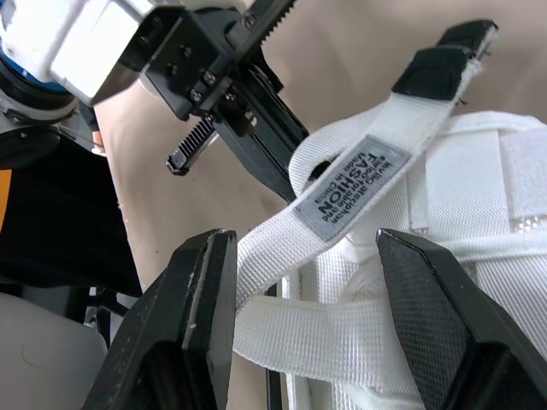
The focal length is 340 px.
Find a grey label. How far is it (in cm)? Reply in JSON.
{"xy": [337, 200], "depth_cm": 9.9}
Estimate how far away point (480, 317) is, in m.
0.061
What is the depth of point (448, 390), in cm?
6.4
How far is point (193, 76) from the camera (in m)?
0.142
